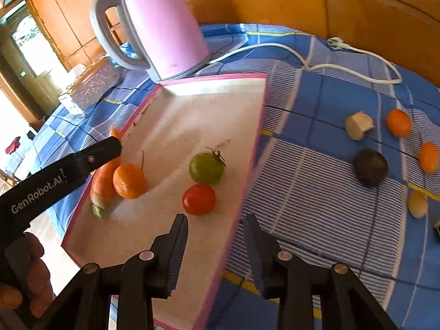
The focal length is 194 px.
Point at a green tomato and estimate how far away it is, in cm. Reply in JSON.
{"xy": [206, 168], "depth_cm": 17.4}
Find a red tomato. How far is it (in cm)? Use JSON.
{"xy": [199, 199], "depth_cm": 16.5}
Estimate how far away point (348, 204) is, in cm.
15.0
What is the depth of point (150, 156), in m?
0.245
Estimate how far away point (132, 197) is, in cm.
19.5
